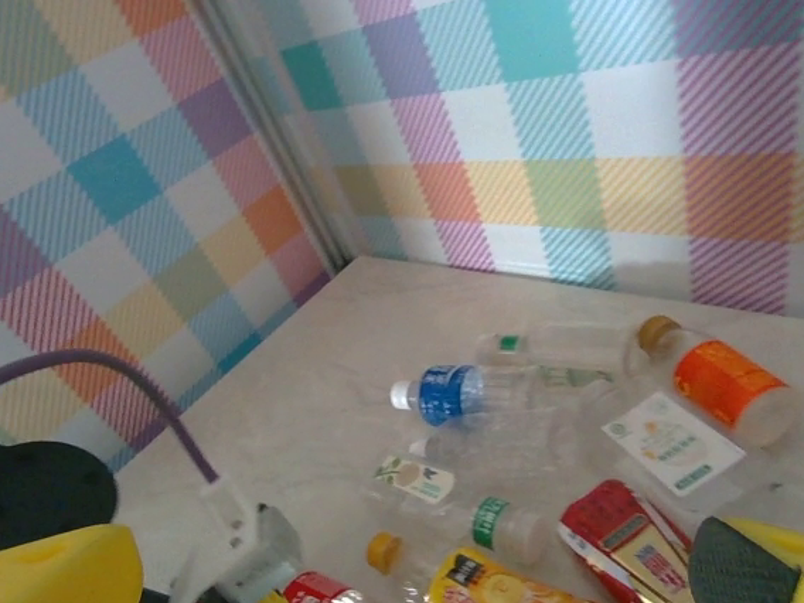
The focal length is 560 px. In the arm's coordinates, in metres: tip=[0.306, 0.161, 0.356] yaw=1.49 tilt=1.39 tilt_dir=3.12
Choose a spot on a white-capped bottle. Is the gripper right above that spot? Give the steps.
White-capped bottle: at (423, 498)
Spot straight below the gripper: below the picture
Gap right in the picture: about -0.087 m
Gap up in the picture: about 0.236 m
Picture right, in the arm's axes = (cos(yaw), sin(yaw)) = (cos(1.49), sin(1.49)) = (0.081, 0.997)
Picture up, in the arm's axes = (-sin(yaw), cos(yaw)) = (-0.997, 0.081)
Move = gap right * picture right + gap up * picture up = -0.087 * (0.081, 0.997) + 0.236 * (-0.997, 0.081) = (-0.242, -0.068) m
New position = tip + move = (0.306, 0.161) + (-0.242, -0.068) = (0.064, 0.093) m
Length of the move = sqrt((-0.242)^2 + (-0.068)^2) = 0.251 m
Lined up (within 0.02 m)? 0.251 >= 0.02, so no
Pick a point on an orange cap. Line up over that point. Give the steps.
Orange cap: at (382, 548)
Spot straight below the gripper: below the picture
Gap right in the picture: about -0.128 m
Gap up in the picture: about 0.206 m
Picture right, in the arm's axes = (cos(yaw), sin(yaw)) = (cos(1.49), sin(1.49)) = (0.081, 0.997)
Picture up, in the arm's axes = (-sin(yaw), cos(yaw)) = (-0.997, 0.081)
Move = gap right * picture right + gap up * picture up = -0.128 * (0.081, 0.997) + 0.206 * (-0.997, 0.081) = (-0.216, -0.111) m
New position = tip + move = (0.306, 0.161) + (-0.216, -0.111) = (0.090, 0.050) m
Length of the move = sqrt((-0.216)^2 + (-0.111)^2) = 0.243 m
Lined up already (within 0.02 m)? 0.243 >= 0.02, so no
